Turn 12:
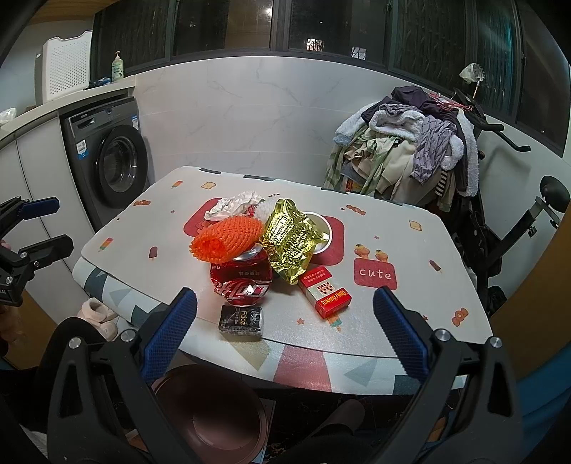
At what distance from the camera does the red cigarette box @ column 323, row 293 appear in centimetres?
34.6 cm

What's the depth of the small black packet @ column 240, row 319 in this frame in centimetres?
30.3 cm

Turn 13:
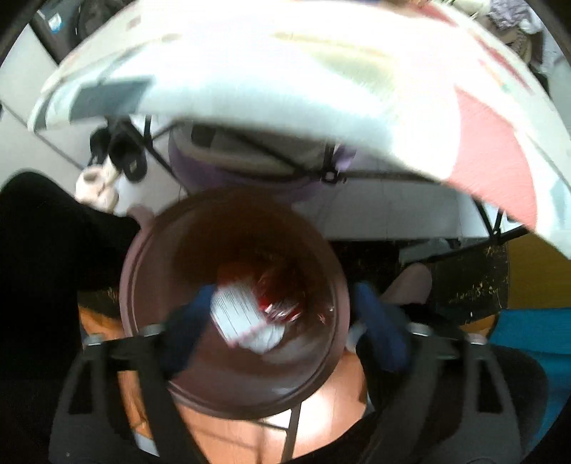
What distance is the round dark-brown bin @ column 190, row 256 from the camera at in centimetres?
29.7 cm

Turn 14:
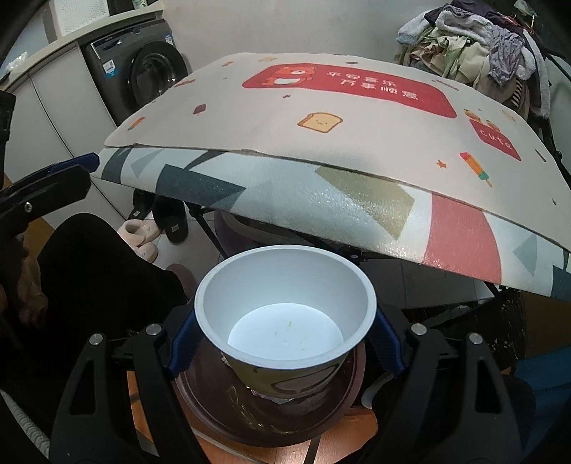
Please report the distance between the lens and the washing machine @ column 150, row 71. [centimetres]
78.0 cm

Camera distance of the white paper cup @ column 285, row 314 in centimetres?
11.4 cm

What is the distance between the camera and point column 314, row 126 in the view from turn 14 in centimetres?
21.8 cm

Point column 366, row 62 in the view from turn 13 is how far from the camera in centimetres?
7.9 cm

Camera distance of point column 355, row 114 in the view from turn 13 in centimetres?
7.8 cm

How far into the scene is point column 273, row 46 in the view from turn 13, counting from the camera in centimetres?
8.3 cm

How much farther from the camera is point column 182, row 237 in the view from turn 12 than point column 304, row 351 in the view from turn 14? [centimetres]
37.7 cm

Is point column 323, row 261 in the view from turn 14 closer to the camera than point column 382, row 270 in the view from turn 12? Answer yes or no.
yes

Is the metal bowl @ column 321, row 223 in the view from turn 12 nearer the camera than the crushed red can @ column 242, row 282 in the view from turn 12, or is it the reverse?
the crushed red can

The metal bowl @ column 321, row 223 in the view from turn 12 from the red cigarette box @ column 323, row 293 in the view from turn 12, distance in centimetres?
14.1 cm

